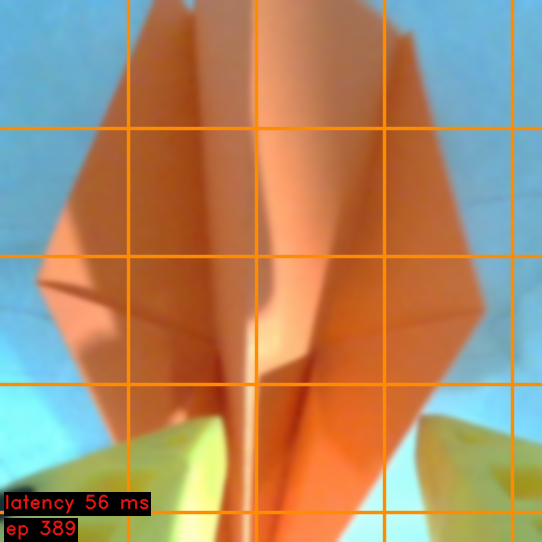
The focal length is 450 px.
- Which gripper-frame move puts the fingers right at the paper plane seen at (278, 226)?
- Left by 1.0 cm, up by 3.5 cm, forward by 3.3 cm
